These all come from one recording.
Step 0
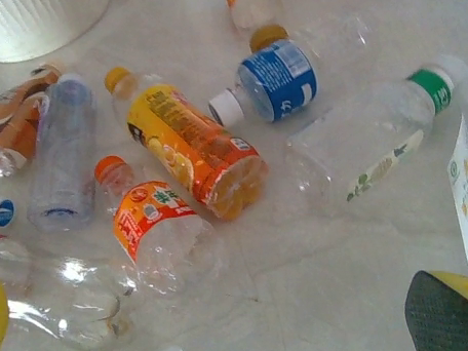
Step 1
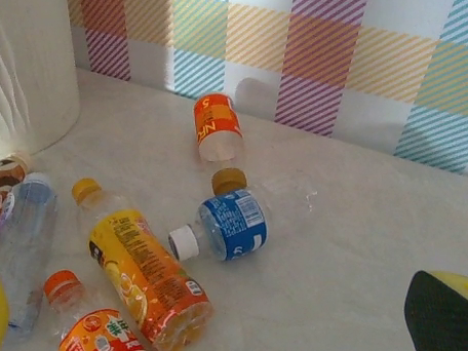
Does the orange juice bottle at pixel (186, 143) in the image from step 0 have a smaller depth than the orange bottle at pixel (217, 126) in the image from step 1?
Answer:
Yes.
